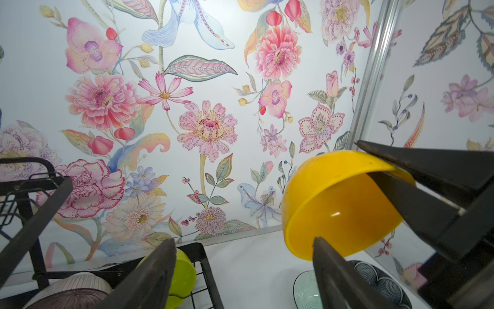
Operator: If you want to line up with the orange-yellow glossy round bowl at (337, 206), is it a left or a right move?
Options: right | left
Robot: right
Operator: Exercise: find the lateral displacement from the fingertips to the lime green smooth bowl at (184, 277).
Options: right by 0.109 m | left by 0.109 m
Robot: left by 0.109 m
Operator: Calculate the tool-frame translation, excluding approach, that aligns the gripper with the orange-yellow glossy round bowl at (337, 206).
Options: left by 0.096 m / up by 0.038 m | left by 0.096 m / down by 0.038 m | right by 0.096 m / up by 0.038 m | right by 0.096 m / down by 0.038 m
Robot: right by 0.096 m / down by 0.038 m
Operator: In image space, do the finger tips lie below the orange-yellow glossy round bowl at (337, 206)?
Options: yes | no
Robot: yes
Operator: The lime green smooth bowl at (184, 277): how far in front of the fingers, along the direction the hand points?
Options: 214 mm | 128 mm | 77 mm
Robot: 128 mm
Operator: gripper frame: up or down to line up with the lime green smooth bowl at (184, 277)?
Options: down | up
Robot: down
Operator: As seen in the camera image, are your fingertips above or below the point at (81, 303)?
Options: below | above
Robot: above
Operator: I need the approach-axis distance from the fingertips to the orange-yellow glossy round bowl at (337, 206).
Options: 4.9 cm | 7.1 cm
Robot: 7.1 cm
